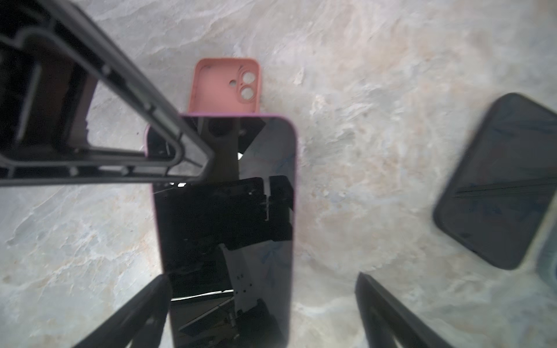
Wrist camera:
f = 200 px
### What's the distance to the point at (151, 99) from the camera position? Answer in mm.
around 74mm

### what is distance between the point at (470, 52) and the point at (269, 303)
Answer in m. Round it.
around 0.31m

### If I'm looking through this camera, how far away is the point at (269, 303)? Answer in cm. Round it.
around 12cm

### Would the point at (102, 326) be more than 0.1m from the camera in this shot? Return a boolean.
false

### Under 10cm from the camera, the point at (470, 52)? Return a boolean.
false

